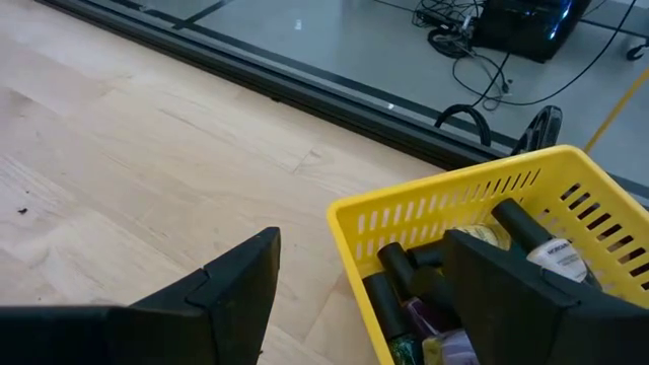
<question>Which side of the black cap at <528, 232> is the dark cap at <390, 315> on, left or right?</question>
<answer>left</answer>
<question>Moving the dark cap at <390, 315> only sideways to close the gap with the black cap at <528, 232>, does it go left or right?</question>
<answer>right</answer>
